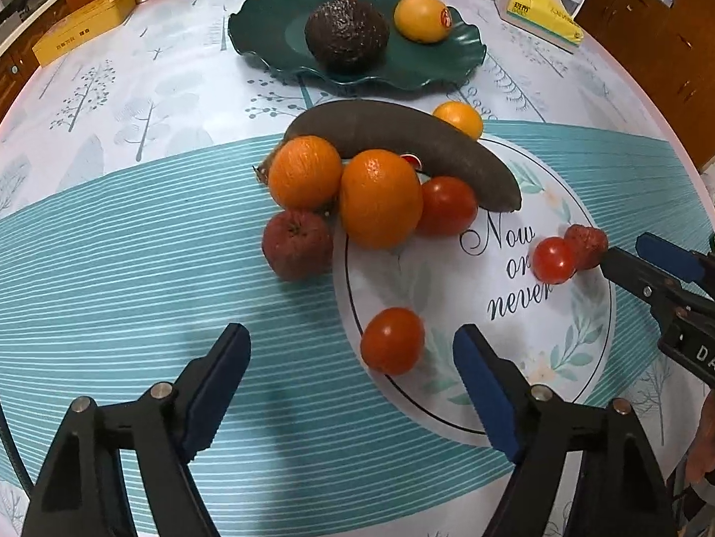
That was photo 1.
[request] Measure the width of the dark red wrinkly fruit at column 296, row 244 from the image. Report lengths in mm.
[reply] 32 mm
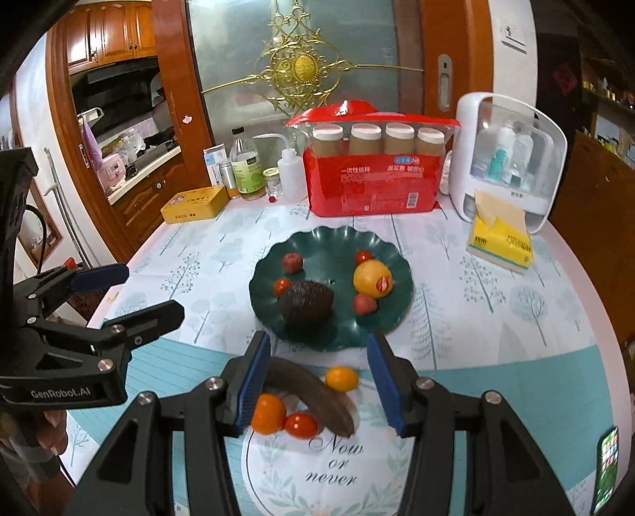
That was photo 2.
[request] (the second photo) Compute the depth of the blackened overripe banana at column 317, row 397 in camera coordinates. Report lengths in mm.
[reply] 228 mm
